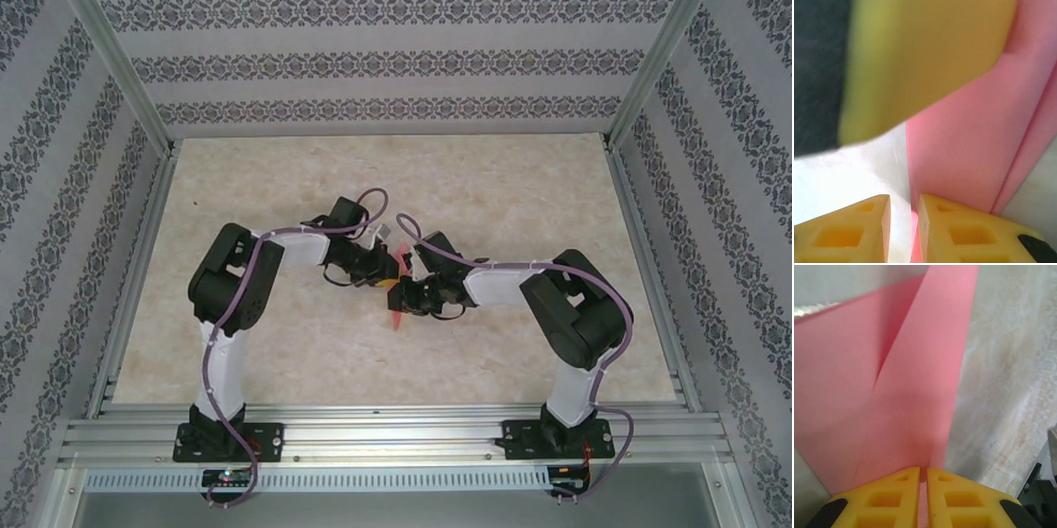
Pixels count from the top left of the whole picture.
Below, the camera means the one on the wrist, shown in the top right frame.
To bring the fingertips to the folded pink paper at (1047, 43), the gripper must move 30 mm right, 60 mm up and 11 mm back.
